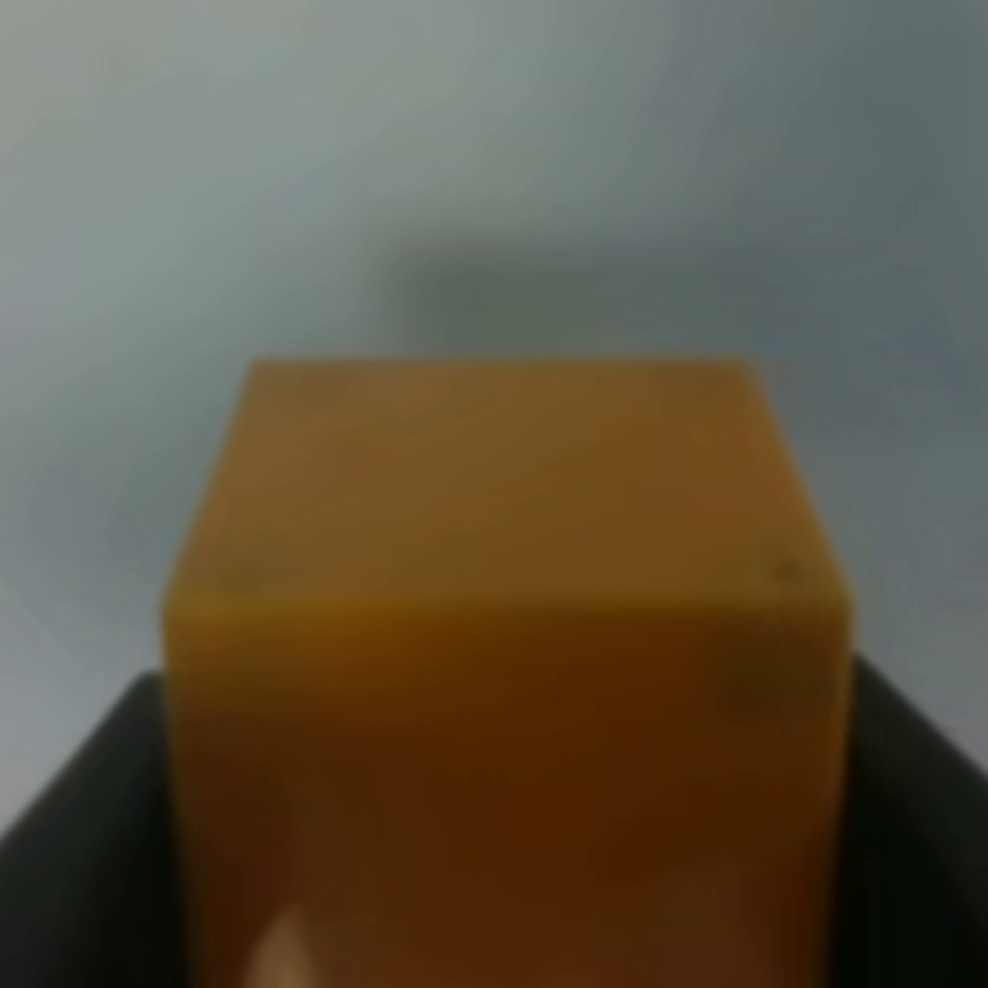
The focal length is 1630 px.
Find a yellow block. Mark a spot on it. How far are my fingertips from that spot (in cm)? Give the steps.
Where the fingertips would meet: pixel (462, 753), depth ≈ 12.0 cm
Yellow block: pixel (510, 619), depth ≈ 10.0 cm
Ahead = object depth - fingertip depth = 10.0 - 12.0 = -2.0 cm
Right of the fingertips ≈ 0.3 cm
Down from the fingertips ≈ -1.3 cm
Distance = sqrt(ahead^2 + right^2 + down^2) = sqrt((-2.0)^2 + 0.3^2 + (-1.3)^2) = 2.4 cm
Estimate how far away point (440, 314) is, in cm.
16.9
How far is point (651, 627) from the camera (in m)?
0.101
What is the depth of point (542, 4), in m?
0.157
